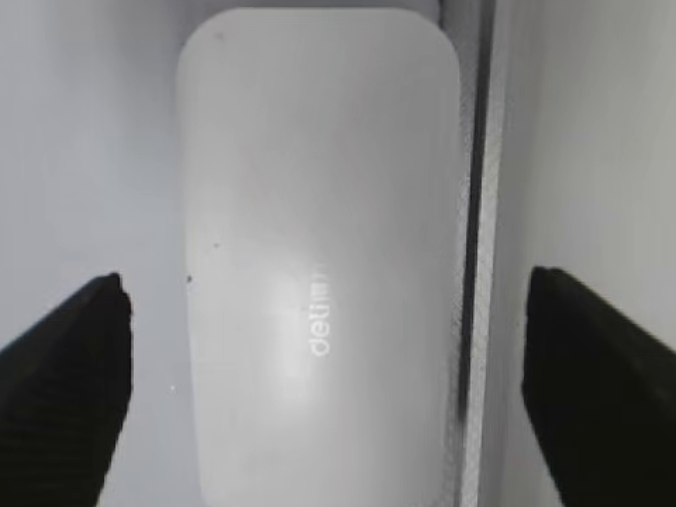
**Question:** For someone opposite the camera, to bring the eraser at x=318, y=257 closer to the silver frame rail at x=478, y=142, should I say move it to your right or left?
**Answer:** Left.

**Question:** In standard image pixel coordinates, would the check x(the silver frame rail at x=478, y=142) > x(the eraser at x=318, y=257) pass?
**Answer:** Yes.

